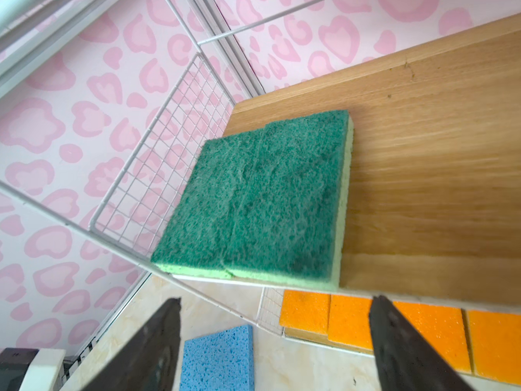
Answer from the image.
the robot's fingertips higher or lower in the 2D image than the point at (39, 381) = higher
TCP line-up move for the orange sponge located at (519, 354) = right: 23.5 centimetres, down: 17.5 centimetres
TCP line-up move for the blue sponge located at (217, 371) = left: 7.8 centimetres, down: 33.0 centimetres
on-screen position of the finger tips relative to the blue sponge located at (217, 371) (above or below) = above
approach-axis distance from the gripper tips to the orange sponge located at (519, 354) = 7.9 centimetres
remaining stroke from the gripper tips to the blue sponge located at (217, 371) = 14.7 centimetres
